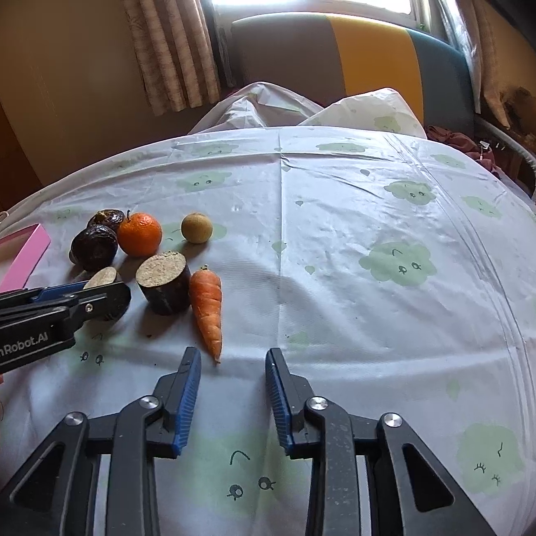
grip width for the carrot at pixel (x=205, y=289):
0.016 meters
